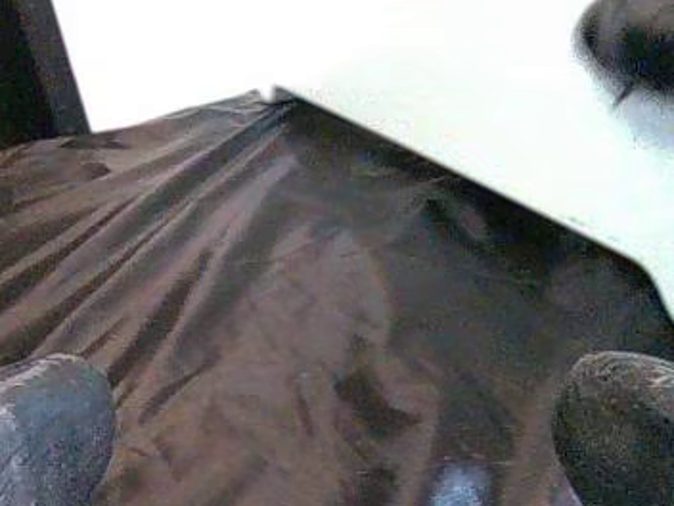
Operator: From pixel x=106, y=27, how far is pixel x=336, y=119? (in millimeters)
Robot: Roughly 301 mm.
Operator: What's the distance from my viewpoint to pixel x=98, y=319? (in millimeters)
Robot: I'd estimate 358 mm.
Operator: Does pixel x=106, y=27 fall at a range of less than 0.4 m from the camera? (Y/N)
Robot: N.
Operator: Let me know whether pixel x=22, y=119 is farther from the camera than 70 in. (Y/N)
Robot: N.
